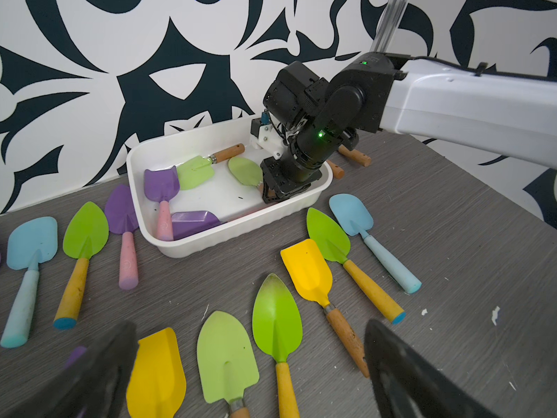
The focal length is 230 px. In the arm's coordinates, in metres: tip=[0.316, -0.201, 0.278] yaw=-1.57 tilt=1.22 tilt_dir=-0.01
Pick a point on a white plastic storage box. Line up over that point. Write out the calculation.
White plastic storage box: at (229, 233)
Where the gripper would land: (238, 401)
Gap right in the picture ≈ -0.018 m
Gap up in the picture ≈ 0.198 m
Picture right, in the arm's axes = (cos(yaw), sin(yaw)) = (cos(-1.57), sin(-1.57)) = (0.001, -1.000)
Picture up, in the arm's axes = (-sin(yaw), cos(yaw)) = (1.000, 0.001)
Move = gap right * picture right + gap up * picture up = -0.018 * (0.001, -1.000) + 0.198 * (1.000, 0.001) = (0.198, 0.018) m
Goal = tip + move = (0.316, -0.201) + (0.198, 0.018) = (0.514, -0.183) m
Length of the move = sqrt(0.198^2 + 0.018^2) = 0.199 m
Already lined up (within 0.02 m)? 0.199 >= 0.02, so no
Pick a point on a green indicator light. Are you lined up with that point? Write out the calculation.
Green indicator light: at (320, 135)
Where the gripper would land: (238, 401)
Gap right in the picture ≈ 0.099 m
Gap up in the picture ≈ 0.238 m
Picture right, in the arm's axes = (cos(yaw), sin(yaw)) = (cos(-1.57), sin(-1.57)) = (0.001, -1.000)
Picture up, in the arm's axes = (-sin(yaw), cos(yaw)) = (1.000, 0.001)
Move = gap right * picture right + gap up * picture up = 0.099 * (0.001, -1.000) + 0.238 * (1.000, 0.001) = (0.238, -0.099) m
Goal = tip + move = (0.316, -0.201) + (0.238, -0.099) = (0.554, -0.300) m
Length of the move = sqrt(0.238^2 + (-0.099)^2) = 0.258 m
Lined up (within 0.02 m)? 0.258 >= 0.02, so no
